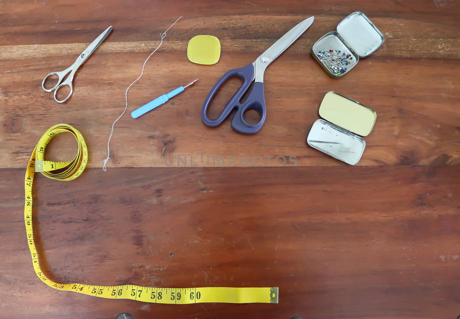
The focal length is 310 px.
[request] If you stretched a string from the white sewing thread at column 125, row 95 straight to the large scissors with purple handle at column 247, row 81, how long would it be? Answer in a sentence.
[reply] That's roughly 16 cm.
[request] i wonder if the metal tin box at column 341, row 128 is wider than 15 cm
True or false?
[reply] false
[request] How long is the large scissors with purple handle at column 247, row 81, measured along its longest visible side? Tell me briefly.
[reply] Around 19 cm, longest side.
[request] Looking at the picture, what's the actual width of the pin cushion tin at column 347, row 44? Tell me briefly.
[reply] 6 cm, roughly.
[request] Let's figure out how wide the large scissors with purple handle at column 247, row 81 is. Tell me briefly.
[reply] About 7 cm, judging by the image.
